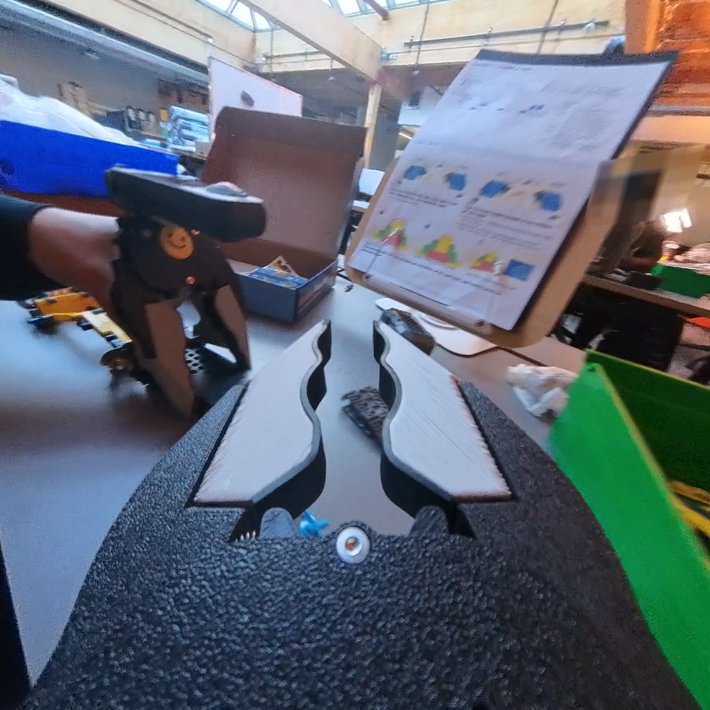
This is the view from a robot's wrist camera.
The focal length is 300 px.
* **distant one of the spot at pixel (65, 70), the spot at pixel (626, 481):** the spot at pixel (65, 70)
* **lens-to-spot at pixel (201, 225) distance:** 18.7cm
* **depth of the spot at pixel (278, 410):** 8.5cm
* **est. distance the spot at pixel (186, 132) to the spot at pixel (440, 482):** 486.9cm
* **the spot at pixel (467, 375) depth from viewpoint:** 42.0cm
